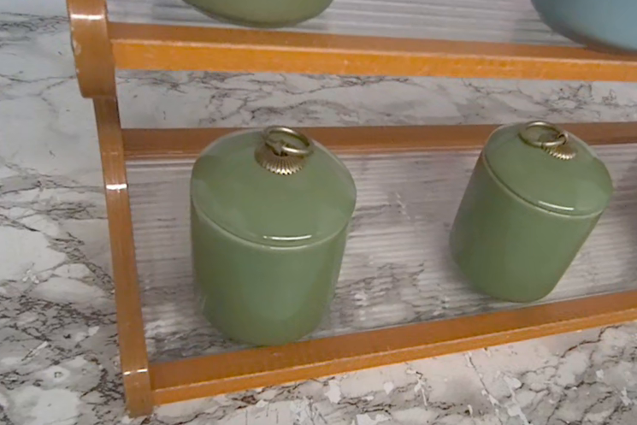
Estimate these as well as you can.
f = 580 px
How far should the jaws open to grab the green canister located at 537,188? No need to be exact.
7 centimeters
